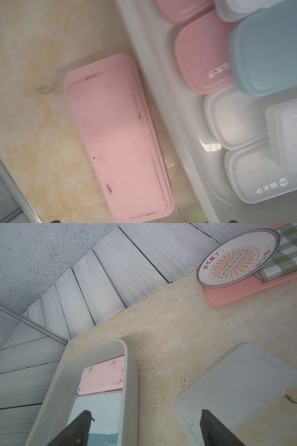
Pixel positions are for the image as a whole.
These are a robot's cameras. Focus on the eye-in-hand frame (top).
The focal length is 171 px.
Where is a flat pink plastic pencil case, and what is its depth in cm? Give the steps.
Location: (119, 140)
Opposite edges: (94, 62), (151, 220)
Size in pixels = √((151 − 94)² + (220 − 62)²) = 168 px
True size ≈ 20.0 cm
Depth = focal length × true size ÷ size in pixels = 171 × 20.0 ÷ 168 = 20.4 cm
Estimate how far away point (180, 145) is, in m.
0.142
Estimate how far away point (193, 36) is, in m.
0.191
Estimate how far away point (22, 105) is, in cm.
23.4
